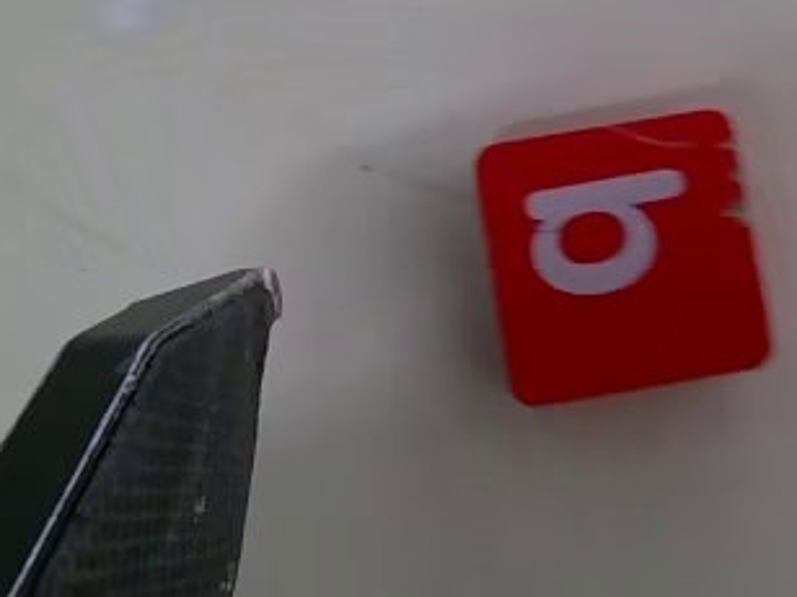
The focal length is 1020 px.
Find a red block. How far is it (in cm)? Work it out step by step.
Location: (619, 241)
Edges: (494, 278), (752, 236)
Apparent size = √((752 − 494)² + (278 − 236)²) = 261 px
Real size ≈ 2.8 cm
Distance from the camera = focal length × real size ÷ apparent size = 1020 × 2.8 ÷ 261 = 10.9 cm
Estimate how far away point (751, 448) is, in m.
0.114
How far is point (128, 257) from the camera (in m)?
0.120
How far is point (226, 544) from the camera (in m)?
0.084
